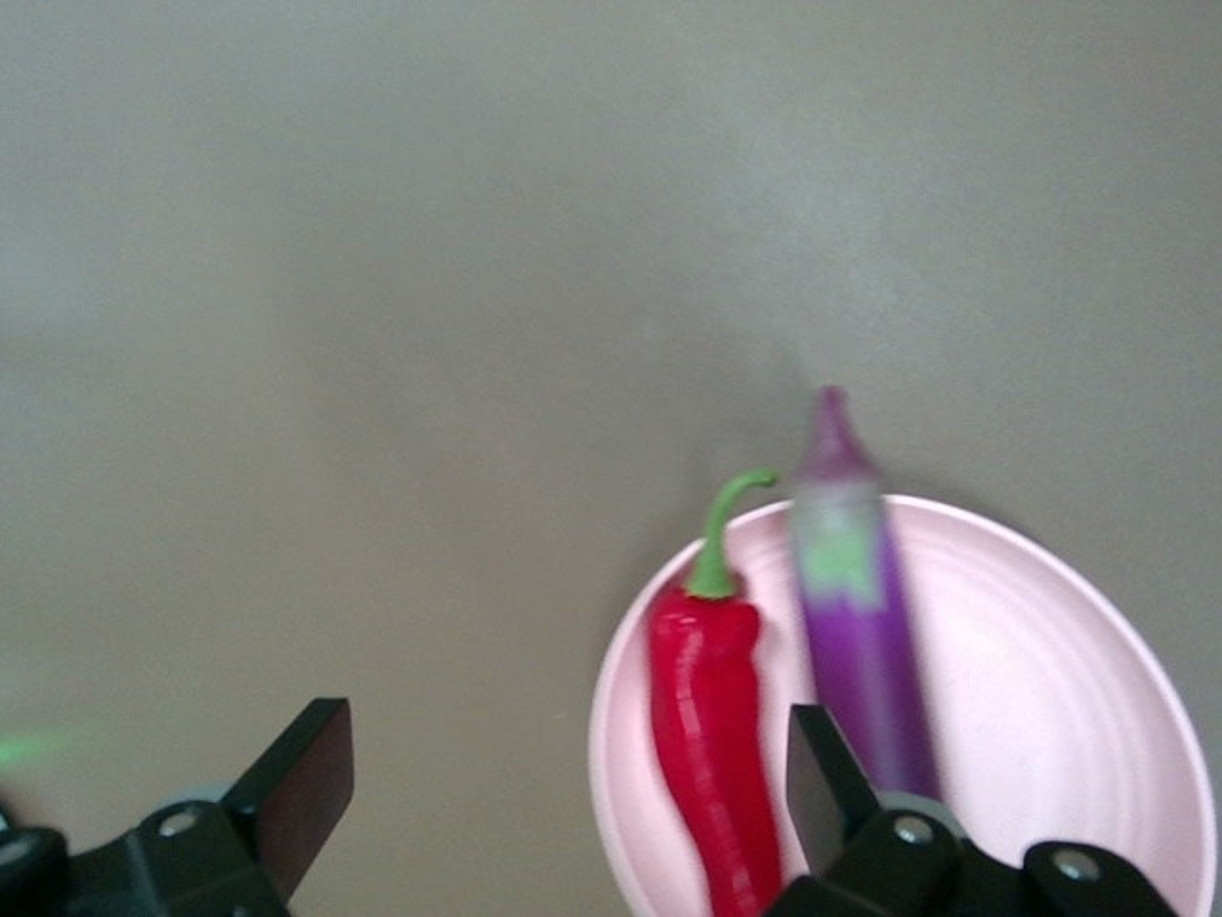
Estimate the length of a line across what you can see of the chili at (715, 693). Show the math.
Actual span: about 3.9 cm
Edges: (650, 695), (759, 693)
Span in pixels = sqrt((759 - 650)^2 + (695 - 693)^2) = 109 px
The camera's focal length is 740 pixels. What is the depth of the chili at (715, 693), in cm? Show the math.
Distance = focal length * actual span / span in pixels = 740 * 3.9 / 109 = 26.5 cm
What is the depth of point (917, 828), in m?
0.103
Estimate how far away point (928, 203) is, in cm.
27.7
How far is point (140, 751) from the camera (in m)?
0.435
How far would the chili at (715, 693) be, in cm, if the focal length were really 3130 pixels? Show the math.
Distance = focal length * actual span / span in pixels = 3130 * 3.9 / 109 = 112.0 cm
